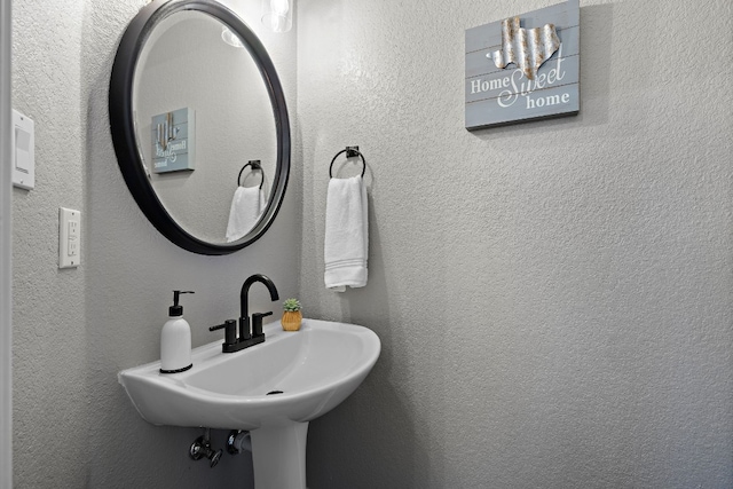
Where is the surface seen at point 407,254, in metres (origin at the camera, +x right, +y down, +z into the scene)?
(0.14, 0.04, 1.43)

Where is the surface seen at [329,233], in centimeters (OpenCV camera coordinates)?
(-14, -4, 148)

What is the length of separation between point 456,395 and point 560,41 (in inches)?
45.4

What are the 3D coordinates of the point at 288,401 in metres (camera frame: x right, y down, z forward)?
(-0.17, 0.35, 0.89)

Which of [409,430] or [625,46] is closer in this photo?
[625,46]

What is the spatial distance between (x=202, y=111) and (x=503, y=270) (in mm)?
1050

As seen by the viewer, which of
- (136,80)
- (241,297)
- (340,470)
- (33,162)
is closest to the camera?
(33,162)

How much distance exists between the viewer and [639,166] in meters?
1.13

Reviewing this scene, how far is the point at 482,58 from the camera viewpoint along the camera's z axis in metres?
1.30

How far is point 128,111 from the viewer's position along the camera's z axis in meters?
0.97

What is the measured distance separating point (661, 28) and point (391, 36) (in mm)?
819

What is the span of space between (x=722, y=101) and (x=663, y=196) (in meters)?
0.27

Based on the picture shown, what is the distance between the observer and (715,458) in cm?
106

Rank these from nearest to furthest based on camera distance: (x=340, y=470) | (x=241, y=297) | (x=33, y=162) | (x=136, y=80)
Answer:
(x=33, y=162)
(x=136, y=80)
(x=241, y=297)
(x=340, y=470)

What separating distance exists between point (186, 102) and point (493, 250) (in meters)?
1.03

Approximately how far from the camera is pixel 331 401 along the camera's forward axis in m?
1.02

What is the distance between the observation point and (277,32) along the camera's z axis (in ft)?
4.76

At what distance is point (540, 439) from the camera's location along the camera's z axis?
1.25 m

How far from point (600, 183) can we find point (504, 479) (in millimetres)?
964

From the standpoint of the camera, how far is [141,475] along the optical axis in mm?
1046

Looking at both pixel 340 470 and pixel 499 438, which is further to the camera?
pixel 340 470

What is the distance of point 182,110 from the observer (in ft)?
3.75

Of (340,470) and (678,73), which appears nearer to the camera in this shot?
(678,73)
